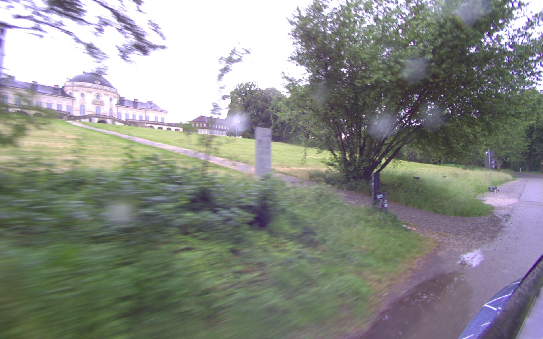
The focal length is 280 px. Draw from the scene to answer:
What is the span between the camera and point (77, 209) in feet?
11.7

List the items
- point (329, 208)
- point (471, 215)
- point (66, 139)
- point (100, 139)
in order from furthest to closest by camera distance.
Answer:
point (100, 139) > point (66, 139) > point (471, 215) > point (329, 208)

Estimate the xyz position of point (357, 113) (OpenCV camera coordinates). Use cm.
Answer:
(321, -181, 1000)

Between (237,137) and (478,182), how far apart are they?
18.6 meters

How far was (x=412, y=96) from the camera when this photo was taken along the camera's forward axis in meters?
11.4

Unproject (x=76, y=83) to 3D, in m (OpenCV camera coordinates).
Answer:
(-3.14, -1.30, 4.60)

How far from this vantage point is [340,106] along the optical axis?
29.8 feet

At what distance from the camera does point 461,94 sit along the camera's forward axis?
27.4 feet

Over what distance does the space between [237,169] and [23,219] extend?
28.6ft

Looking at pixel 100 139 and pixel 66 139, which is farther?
pixel 100 139

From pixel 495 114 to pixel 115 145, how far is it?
1648cm

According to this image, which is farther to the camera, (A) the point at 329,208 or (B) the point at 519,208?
(B) the point at 519,208

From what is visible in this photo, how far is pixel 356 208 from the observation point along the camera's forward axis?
7.13m

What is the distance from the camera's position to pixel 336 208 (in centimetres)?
661

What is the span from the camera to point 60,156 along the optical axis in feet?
33.0

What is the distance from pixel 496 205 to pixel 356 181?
5900 mm

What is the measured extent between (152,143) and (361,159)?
1373 centimetres

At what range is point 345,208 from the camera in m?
7.09

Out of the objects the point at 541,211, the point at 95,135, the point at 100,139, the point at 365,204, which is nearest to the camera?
the point at 365,204

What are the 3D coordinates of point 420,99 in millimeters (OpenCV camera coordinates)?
(4477, -1903, 8262)

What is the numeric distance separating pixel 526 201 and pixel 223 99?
47.8 ft

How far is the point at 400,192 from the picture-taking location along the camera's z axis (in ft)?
32.0

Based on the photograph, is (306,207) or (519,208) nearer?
(306,207)
